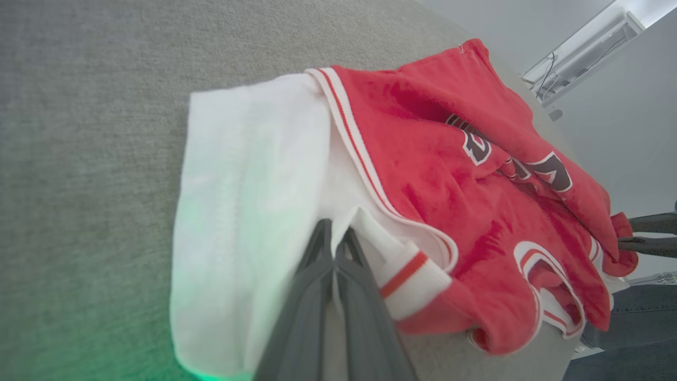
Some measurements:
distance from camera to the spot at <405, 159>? 5.5in
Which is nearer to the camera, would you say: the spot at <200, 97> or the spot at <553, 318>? the spot at <200, 97>
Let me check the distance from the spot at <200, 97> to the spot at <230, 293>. 2.9in
